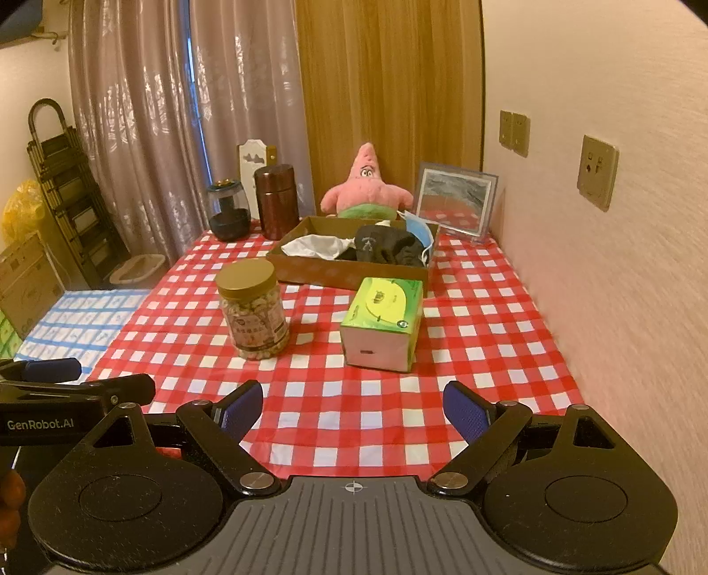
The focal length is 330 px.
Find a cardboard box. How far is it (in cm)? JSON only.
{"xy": [379, 328], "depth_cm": 43.2}
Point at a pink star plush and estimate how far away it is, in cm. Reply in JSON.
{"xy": [362, 196], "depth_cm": 80.2}
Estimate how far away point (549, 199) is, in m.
0.494
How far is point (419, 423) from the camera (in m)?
0.396
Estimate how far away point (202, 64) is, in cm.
133.4
